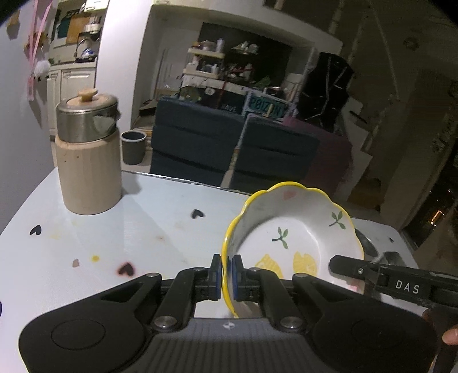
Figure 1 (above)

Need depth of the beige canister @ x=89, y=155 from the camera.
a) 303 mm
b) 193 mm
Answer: a)
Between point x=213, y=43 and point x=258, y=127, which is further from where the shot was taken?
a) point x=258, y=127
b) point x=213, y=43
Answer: b)
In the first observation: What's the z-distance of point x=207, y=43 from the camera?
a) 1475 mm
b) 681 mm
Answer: a)
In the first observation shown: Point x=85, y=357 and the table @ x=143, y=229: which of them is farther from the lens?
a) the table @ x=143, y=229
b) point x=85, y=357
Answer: a)
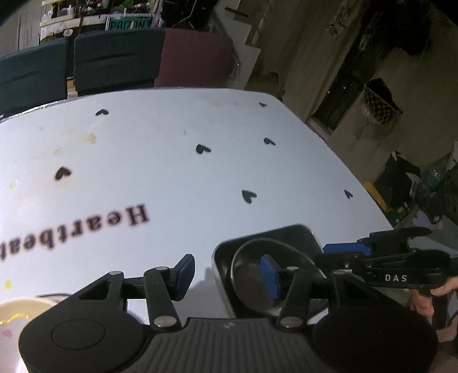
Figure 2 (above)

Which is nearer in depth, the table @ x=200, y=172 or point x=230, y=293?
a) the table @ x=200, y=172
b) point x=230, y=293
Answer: b)
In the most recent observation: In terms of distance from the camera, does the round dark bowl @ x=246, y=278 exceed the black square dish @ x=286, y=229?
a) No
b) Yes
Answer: a)
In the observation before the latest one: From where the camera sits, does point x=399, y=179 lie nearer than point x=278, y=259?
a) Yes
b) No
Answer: b)
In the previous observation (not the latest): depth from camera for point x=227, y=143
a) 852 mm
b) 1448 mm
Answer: a)
